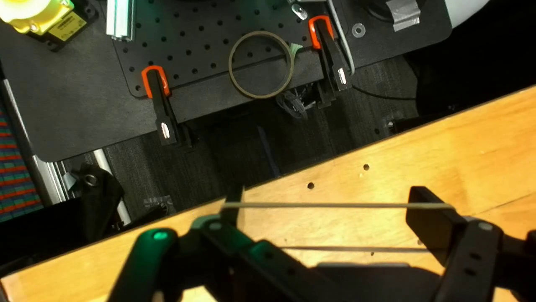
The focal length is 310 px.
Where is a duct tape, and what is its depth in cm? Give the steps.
Pixel: (289, 49)
Edge pixels: (249, 96), (272, 33)
Span in pixels = sqrt((272 - 249)**2 + (96 - 33)**2) = 67 px
Actual span ~ 9.2 cm
Depth = focal length * actual span / span in pixels = 310 * 9.2 / 67 = 42.6 cm
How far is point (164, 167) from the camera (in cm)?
125.1
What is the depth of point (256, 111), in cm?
126.1
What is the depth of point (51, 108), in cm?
42.3
